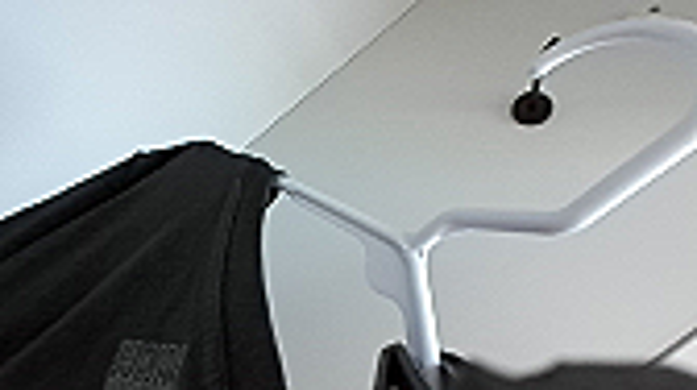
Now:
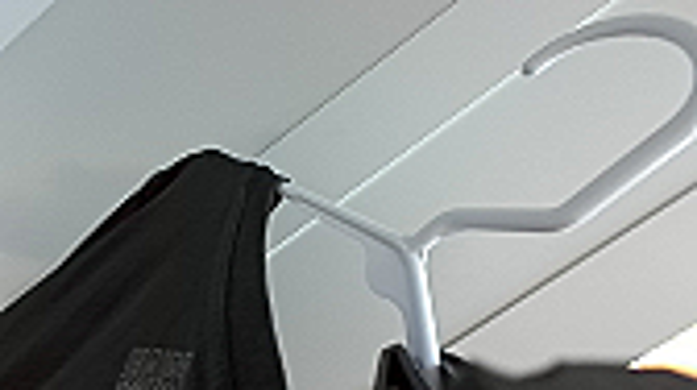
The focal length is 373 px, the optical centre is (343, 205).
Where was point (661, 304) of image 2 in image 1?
out of view
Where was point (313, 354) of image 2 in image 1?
out of view
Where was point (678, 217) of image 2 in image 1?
out of view
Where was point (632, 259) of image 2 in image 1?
out of view
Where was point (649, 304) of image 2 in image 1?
out of view
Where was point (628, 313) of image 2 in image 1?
out of view
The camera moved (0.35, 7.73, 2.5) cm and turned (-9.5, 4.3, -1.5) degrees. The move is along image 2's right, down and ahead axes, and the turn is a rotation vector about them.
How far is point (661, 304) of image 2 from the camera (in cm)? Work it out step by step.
Match in image 1: out of view, so can't triangulate
Depth ≈ 32.6 cm
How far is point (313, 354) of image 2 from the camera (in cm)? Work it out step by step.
Match in image 1: out of view, so can't triangulate
Depth ≈ 39.1 cm
